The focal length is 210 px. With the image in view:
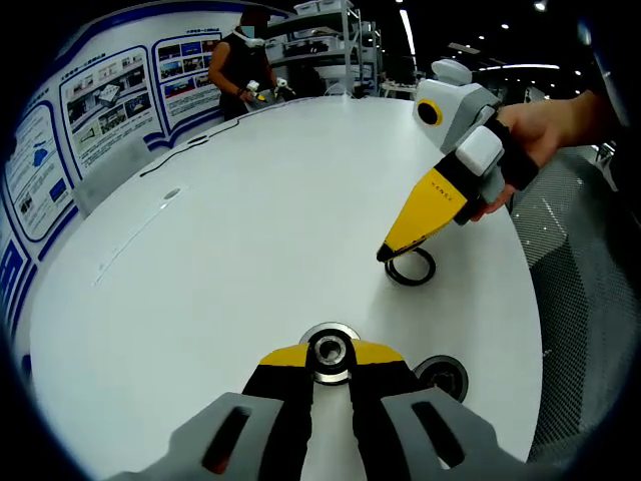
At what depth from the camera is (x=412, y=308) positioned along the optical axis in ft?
0.51

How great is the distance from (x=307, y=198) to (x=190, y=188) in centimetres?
26.2

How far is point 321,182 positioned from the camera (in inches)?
11.90

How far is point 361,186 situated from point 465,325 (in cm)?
22.0

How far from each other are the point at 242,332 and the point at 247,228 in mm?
129

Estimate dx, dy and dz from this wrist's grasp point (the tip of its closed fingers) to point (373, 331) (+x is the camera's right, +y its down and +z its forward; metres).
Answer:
(0.031, 0.005, 0.030)

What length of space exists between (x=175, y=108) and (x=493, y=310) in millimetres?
2524

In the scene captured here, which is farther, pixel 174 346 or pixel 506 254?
pixel 506 254

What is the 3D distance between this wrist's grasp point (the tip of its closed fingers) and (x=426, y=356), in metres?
0.07

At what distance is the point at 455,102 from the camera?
11.7cm

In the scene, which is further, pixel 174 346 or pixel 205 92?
pixel 205 92

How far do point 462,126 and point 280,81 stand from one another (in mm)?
1577

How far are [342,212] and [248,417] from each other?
0.22 m

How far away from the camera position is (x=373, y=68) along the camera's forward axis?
2.63 m

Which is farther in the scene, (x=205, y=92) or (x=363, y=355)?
(x=205, y=92)

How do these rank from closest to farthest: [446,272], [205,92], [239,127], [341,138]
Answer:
[446,272], [341,138], [239,127], [205,92]

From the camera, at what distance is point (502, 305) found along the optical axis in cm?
14.1

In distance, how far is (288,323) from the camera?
155 mm

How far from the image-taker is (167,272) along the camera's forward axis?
0.20 meters

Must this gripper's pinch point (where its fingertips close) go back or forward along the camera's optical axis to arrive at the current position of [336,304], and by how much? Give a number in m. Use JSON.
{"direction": "forward", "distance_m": 0.049}

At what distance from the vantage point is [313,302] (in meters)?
0.17

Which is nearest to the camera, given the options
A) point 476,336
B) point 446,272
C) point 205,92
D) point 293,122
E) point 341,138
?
point 476,336

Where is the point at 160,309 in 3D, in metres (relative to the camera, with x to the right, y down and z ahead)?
(-0.171, 0.065, 0.163)

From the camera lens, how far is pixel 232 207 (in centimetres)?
27.7

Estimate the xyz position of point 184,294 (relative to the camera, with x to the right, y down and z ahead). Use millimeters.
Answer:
(-144, 49, 177)

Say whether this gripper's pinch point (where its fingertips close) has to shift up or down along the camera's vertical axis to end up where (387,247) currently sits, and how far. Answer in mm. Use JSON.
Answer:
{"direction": "up", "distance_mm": 58}

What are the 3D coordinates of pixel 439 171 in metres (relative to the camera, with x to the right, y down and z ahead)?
(0.064, -0.042, 0.103)
